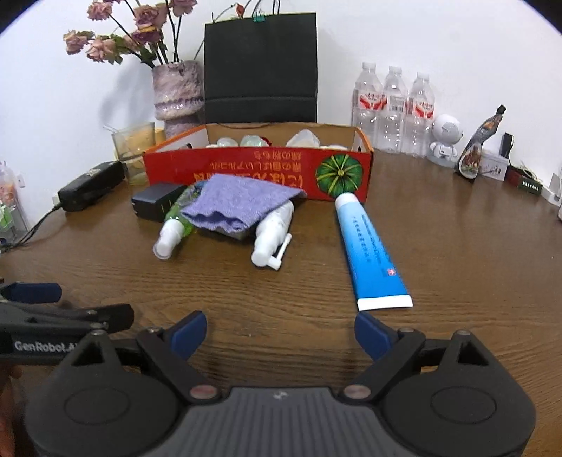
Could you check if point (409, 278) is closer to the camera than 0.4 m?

Yes.

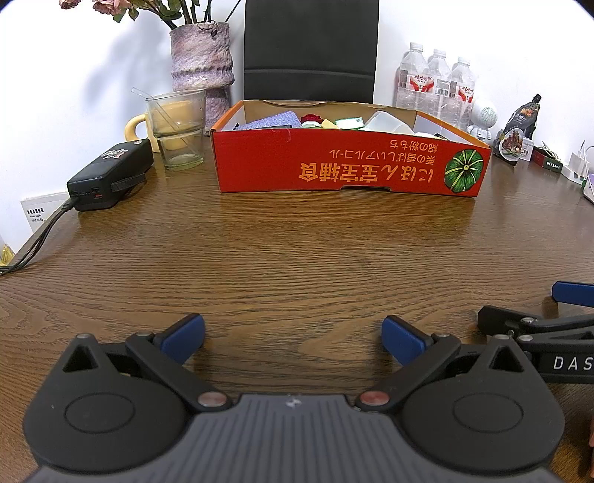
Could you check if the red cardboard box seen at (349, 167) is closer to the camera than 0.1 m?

No.

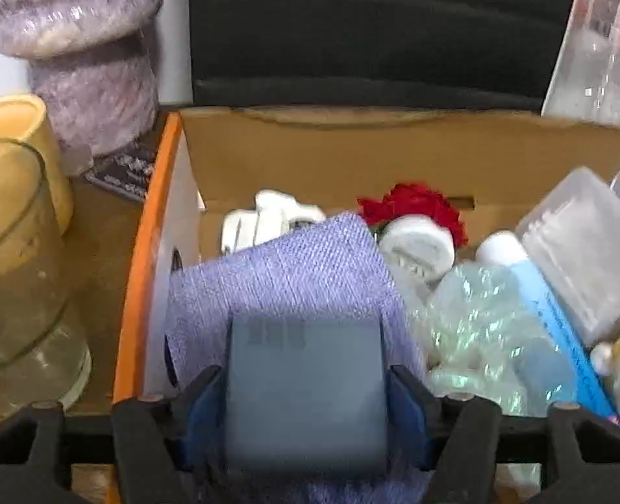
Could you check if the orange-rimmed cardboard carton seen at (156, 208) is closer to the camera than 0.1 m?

No.

